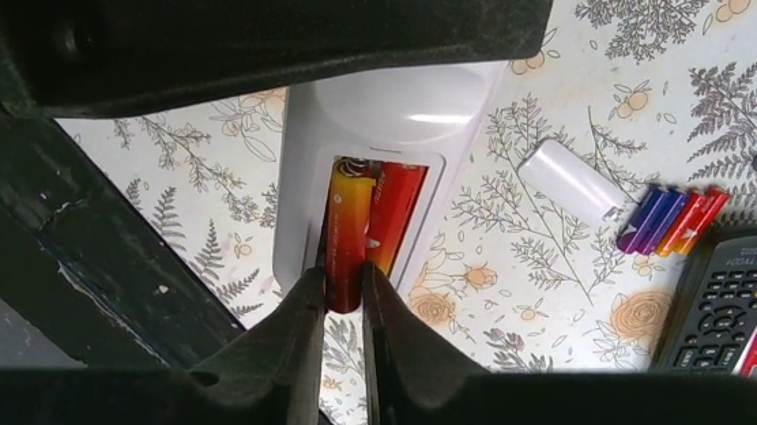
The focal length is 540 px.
Is the black remote found on the right side of the jaws from the camera's view? Write 1 for yes and 0 for no. Answer: 1
How far in the gripper's pointing direction does the black remote lie beyond the fingertips? (Unit: centimeters) Answer: 8.5
